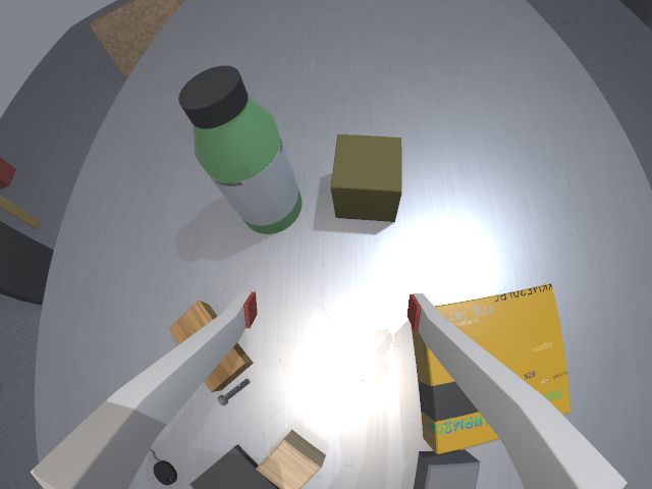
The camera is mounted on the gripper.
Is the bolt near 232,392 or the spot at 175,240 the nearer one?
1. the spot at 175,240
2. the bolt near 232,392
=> 2
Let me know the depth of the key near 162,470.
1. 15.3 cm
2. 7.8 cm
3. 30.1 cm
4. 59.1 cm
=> 1
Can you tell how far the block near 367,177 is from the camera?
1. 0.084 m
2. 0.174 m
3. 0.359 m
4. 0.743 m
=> 2
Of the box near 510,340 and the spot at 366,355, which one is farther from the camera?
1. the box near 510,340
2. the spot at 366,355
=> 2
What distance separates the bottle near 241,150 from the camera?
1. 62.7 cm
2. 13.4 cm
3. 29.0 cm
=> 2
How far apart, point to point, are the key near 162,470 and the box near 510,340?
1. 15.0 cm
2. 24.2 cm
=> 2
